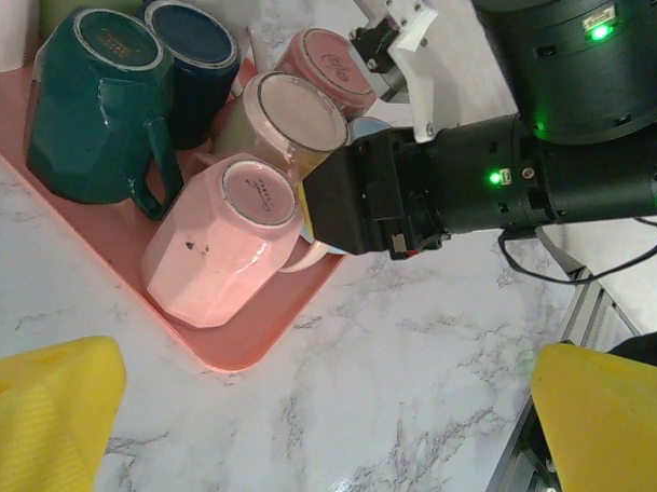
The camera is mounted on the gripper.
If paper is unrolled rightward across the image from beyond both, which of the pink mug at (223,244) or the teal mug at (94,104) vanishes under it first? The teal mug
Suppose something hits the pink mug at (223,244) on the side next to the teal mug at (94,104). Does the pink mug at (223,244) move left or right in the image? Right
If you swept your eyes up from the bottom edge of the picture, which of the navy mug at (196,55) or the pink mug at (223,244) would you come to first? The pink mug
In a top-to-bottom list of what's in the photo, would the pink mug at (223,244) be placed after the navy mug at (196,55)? Yes
